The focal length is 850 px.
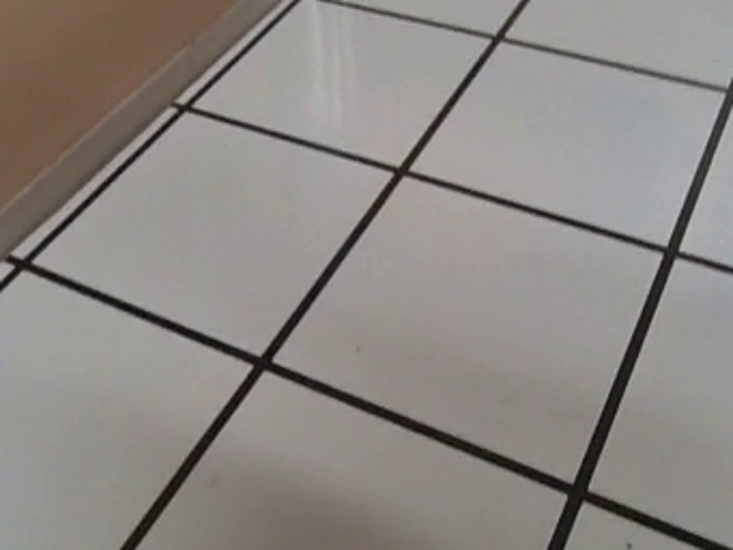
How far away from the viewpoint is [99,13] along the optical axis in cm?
37.6

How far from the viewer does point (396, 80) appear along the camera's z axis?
0.36m

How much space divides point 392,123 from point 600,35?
0.359 feet

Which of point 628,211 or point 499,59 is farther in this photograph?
point 499,59

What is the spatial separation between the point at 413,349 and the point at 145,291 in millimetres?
93

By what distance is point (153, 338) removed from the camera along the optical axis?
27.0 centimetres

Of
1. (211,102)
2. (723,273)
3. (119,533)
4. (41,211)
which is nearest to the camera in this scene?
(119,533)

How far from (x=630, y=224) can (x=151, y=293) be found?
16.6 cm

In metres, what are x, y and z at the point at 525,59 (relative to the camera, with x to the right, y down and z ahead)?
(0.068, -0.092, 0.371)

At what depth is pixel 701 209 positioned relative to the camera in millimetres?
302

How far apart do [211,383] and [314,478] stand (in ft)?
0.15

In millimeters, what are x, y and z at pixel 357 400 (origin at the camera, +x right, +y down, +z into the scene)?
(-3, 37, 252)

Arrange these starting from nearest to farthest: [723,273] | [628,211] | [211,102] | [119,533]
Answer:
[119,533], [723,273], [628,211], [211,102]

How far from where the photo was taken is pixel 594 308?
10.73 inches

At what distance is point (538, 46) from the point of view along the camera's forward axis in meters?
0.38

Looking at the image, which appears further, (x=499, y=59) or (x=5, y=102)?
(x=499, y=59)

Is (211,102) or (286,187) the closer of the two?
(286,187)

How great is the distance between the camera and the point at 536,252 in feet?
0.95

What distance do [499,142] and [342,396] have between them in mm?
131

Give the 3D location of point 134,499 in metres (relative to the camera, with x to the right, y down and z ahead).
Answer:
(-0.064, 0.062, 0.230)

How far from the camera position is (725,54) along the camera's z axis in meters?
0.37

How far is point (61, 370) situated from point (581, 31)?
0.27 metres

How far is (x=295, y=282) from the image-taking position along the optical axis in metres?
0.28
